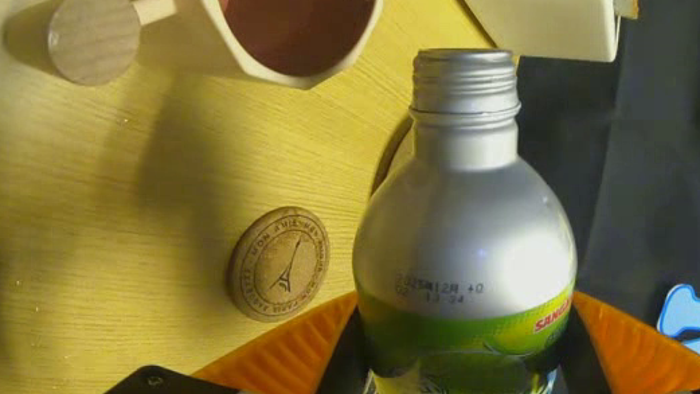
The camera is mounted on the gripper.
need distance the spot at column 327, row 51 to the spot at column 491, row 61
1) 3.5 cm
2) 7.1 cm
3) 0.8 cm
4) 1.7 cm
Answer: 2
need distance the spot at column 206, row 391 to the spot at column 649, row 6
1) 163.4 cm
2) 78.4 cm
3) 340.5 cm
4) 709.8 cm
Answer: 2
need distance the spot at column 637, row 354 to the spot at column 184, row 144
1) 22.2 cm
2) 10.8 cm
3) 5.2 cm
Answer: 1
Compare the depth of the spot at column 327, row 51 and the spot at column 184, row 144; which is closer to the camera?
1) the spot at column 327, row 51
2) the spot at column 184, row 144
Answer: 1
